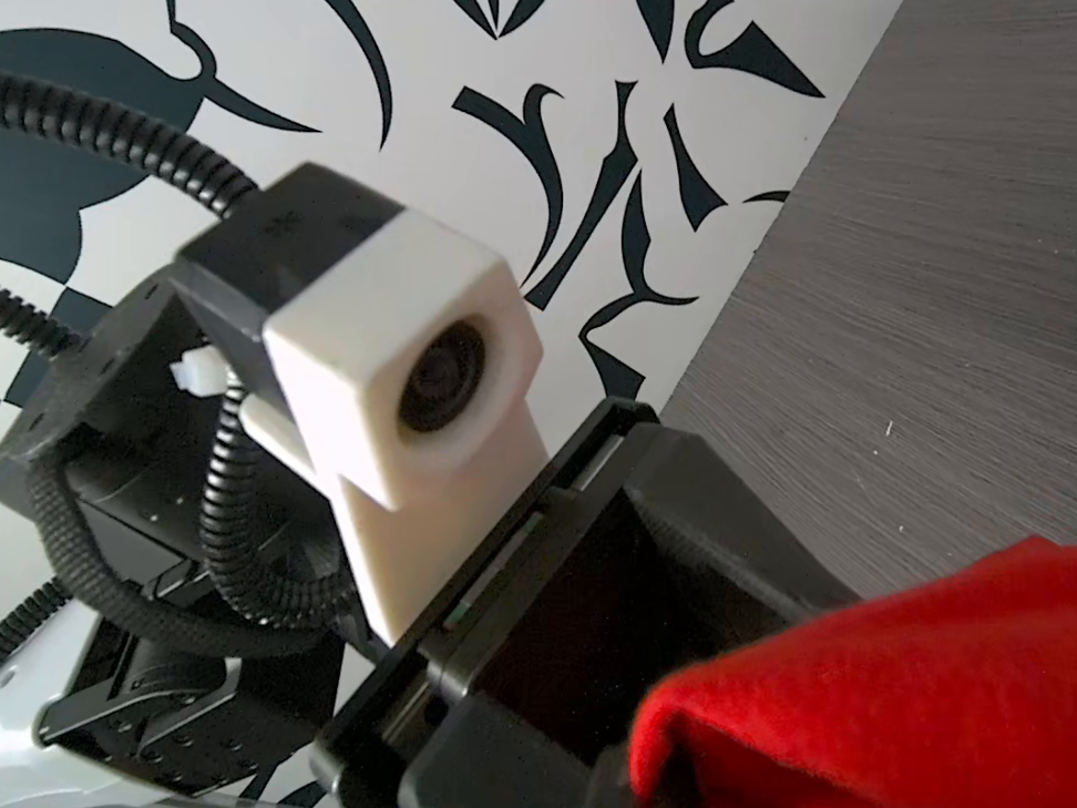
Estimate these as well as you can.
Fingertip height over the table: 32.6 cm
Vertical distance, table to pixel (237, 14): 44.7 cm
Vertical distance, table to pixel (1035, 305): 0.0 cm
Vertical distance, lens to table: 39.6 cm
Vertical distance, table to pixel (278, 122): 39.1 cm
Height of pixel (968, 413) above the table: 0.0 cm
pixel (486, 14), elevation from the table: 30.2 cm
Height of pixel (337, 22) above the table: 39.0 cm
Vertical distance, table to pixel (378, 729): 33.1 cm
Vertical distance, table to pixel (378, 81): 34.6 cm
